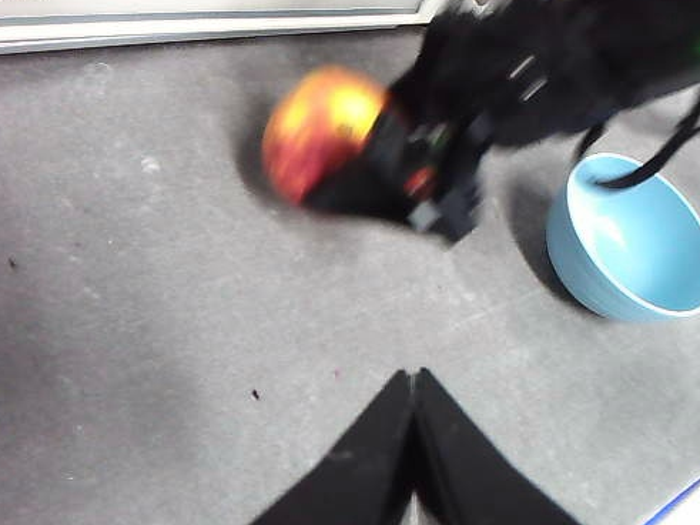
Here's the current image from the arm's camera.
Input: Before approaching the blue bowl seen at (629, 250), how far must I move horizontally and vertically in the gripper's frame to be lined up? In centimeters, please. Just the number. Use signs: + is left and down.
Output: [-16.0, 11.3]
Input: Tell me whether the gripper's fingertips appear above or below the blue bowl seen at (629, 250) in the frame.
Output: below
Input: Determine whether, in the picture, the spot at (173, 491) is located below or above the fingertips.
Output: below
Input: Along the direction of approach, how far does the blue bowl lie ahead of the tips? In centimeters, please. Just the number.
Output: 34.5
